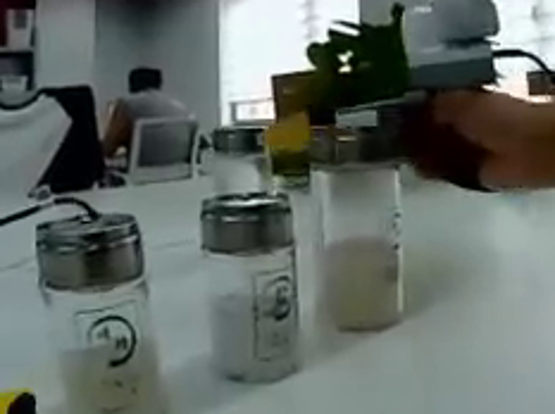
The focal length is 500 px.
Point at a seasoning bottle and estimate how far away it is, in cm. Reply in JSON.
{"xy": [244, 229], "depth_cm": 22.5}
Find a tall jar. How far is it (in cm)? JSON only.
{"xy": [91, 260], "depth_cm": 17.1}
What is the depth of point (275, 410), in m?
0.20
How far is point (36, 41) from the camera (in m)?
4.30
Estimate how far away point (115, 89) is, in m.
5.04
